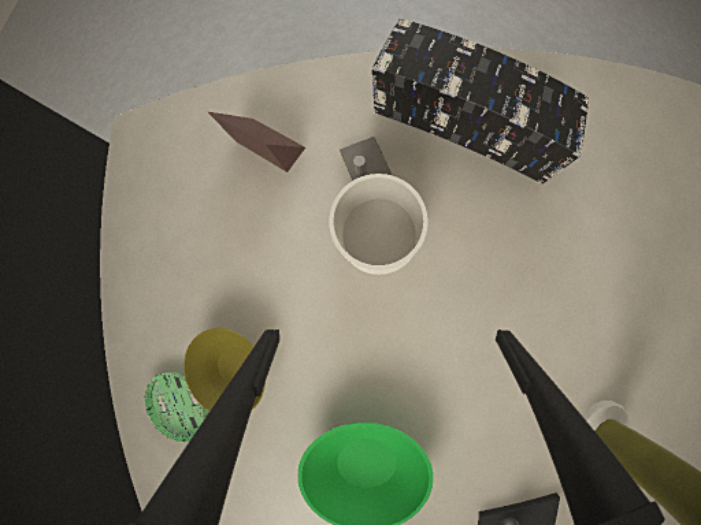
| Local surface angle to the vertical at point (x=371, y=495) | 47° |
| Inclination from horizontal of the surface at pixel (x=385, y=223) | 0° |
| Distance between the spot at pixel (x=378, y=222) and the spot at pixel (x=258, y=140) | 16.1 cm |
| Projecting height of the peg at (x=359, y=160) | 3.9 cm |
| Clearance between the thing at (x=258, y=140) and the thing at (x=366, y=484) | 29.5 cm |
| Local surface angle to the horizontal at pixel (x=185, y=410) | 0° |
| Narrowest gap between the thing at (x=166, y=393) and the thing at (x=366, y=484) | 13.9 cm |
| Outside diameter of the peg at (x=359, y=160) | 1.2 cm |
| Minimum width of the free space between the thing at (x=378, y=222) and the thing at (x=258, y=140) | 9.1 cm |
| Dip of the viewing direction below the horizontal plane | 82° |
